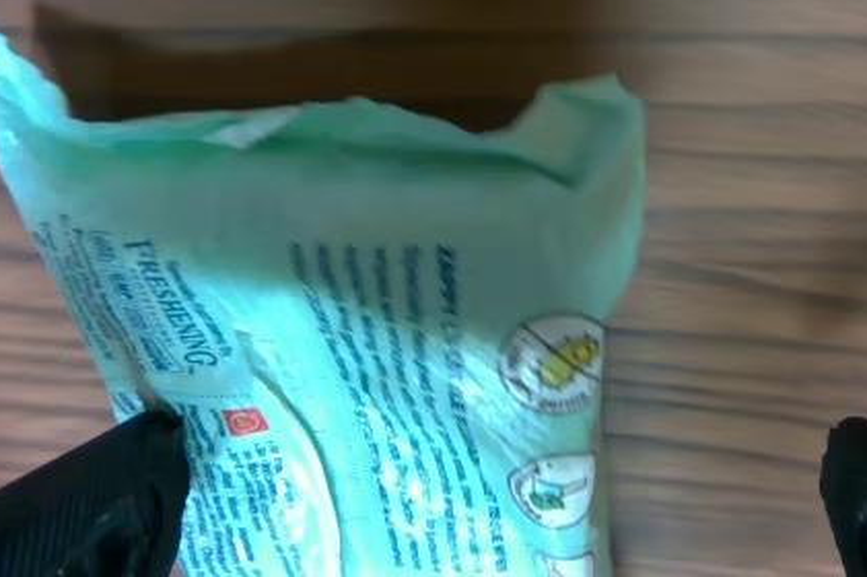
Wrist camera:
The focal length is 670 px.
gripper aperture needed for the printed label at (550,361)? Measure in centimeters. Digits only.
1.2
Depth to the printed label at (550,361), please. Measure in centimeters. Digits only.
8.0
